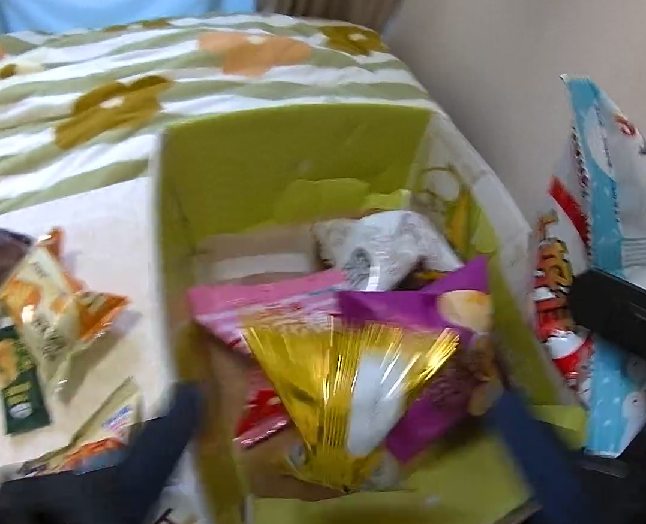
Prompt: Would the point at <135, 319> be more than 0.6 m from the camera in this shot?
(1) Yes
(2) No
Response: (2) No

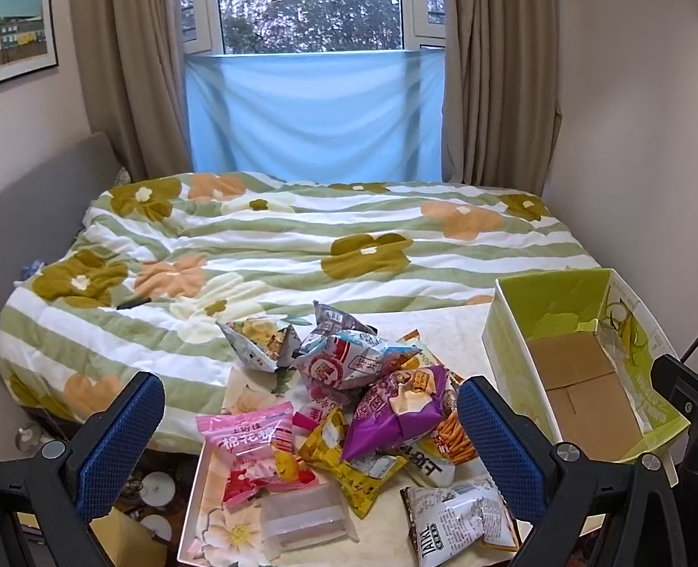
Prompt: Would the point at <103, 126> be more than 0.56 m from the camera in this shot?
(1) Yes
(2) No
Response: (1) Yes

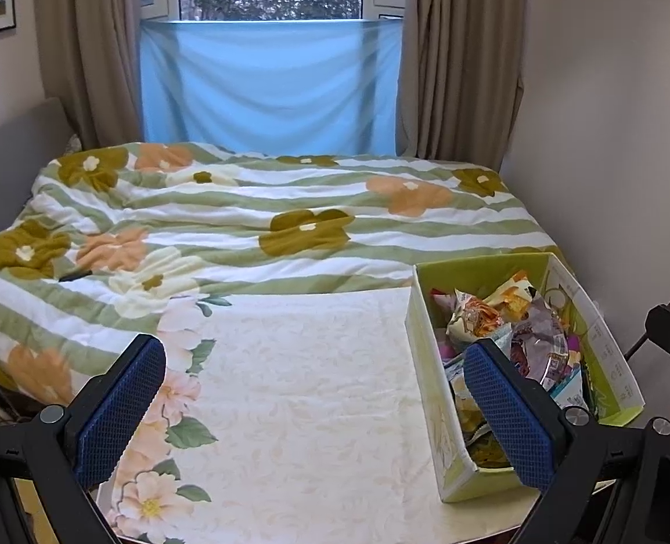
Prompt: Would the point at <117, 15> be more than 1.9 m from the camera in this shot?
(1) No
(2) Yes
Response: (1) No

